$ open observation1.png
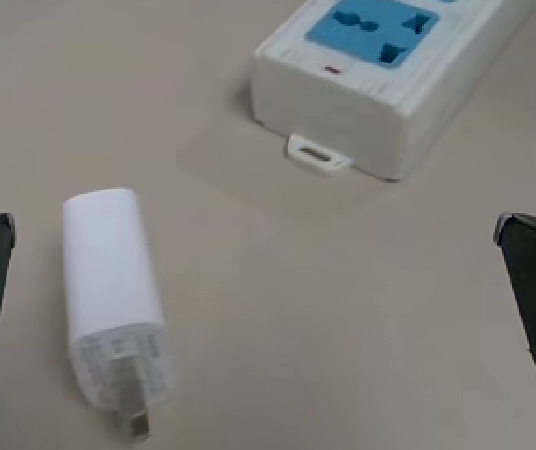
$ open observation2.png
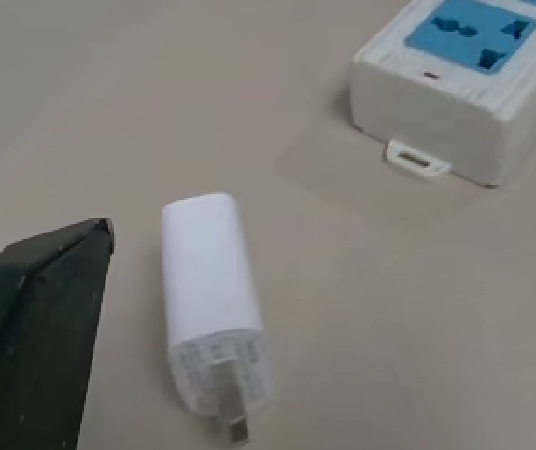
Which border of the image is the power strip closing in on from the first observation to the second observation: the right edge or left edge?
right edge
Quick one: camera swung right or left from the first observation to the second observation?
left
